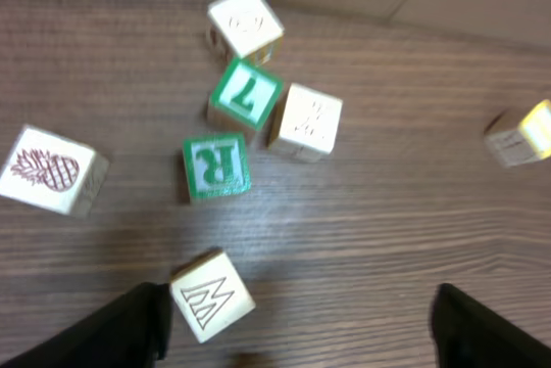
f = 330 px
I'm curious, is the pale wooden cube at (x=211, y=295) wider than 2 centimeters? yes
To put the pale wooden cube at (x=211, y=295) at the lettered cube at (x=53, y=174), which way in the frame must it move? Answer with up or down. up
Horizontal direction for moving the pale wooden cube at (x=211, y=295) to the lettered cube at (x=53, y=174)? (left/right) left
